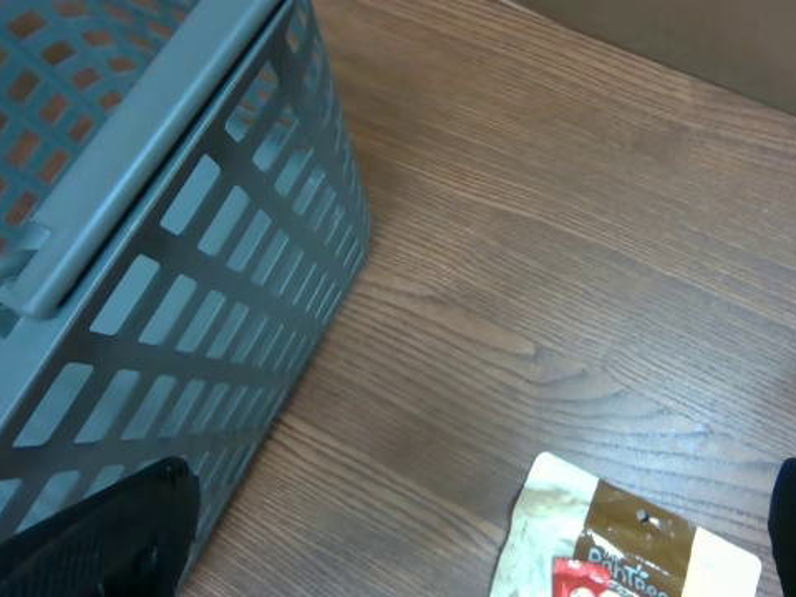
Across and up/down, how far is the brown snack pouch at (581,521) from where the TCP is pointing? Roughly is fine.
7cm right and 21cm down
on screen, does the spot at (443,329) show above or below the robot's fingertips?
Above
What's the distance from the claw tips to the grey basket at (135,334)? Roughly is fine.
About 15cm
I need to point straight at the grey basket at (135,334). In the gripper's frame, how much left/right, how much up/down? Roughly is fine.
12cm left and 2cm down
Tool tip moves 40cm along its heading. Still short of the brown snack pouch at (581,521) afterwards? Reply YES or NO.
NO
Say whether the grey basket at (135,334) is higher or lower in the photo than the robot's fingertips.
Higher
